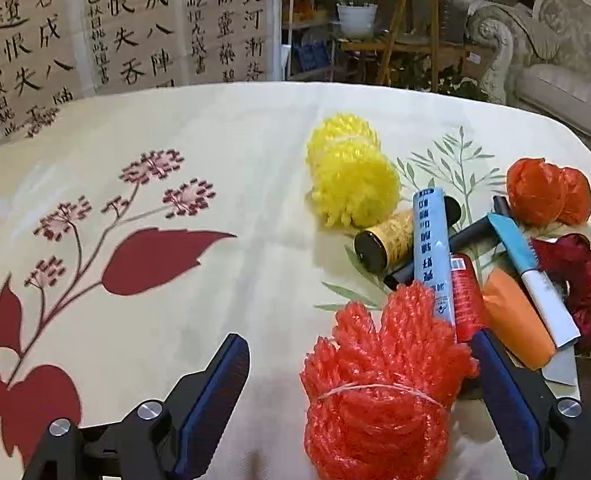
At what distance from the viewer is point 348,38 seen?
45.26 inches

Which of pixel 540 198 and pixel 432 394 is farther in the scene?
pixel 540 198

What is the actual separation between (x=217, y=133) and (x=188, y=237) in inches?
5.39

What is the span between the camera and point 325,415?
9.5 centimetres

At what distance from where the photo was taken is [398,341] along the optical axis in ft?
0.339

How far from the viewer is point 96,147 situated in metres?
0.314

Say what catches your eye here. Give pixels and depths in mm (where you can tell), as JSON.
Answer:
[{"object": "orange packet", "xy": [518, 321], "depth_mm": 136}, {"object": "yellow foam net", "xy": [351, 176]}, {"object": "dark red ribbon", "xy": [582, 287], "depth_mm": 130}, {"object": "red can", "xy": [467, 298], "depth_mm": 141}, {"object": "orange plastic bag", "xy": [548, 190], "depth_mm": 179}, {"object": "floral tablecloth", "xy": [127, 162], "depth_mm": 284}]

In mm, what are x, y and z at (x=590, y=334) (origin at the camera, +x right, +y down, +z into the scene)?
(144, 47, 122)

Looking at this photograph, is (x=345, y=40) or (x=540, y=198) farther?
(x=345, y=40)

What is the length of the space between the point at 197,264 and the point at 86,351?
0.082m

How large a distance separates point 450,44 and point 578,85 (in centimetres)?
63.5

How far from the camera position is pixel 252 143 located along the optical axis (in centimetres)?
29.0

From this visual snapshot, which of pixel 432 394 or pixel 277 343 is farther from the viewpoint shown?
pixel 277 343

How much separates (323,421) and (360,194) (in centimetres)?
12.6

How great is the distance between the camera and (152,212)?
23.0cm

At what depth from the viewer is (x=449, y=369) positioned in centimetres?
9.4

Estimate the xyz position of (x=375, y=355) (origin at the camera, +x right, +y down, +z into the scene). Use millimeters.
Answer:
(24, 36, 101)

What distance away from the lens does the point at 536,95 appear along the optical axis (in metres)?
1.212
